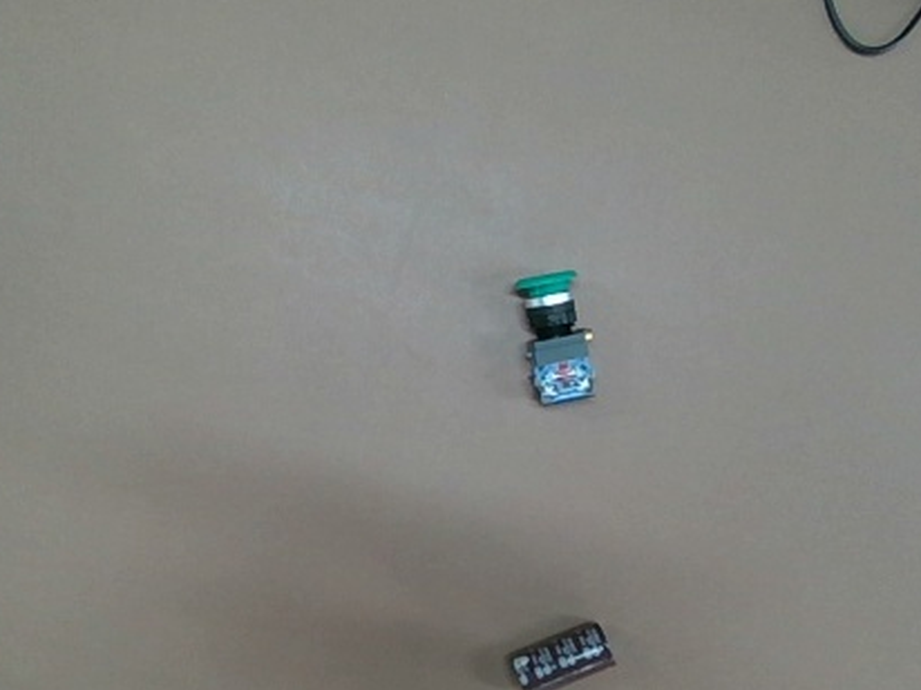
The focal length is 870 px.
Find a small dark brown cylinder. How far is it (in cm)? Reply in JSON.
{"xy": [562, 657], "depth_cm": 55.2}
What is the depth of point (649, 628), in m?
0.57
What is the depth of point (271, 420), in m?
0.56
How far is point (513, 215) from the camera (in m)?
0.54
